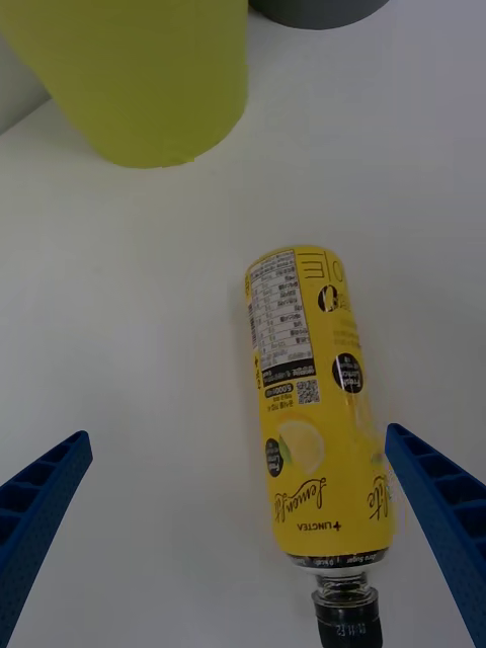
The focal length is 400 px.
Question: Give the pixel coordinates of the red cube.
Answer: No red cube in this image.

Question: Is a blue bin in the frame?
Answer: No.

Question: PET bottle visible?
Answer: Yes.

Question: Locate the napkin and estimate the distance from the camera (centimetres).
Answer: Napkin not visible.

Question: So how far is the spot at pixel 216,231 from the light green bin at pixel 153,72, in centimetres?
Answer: 11.2 centimetres.

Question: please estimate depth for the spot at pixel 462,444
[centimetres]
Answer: 23.0 centimetres.

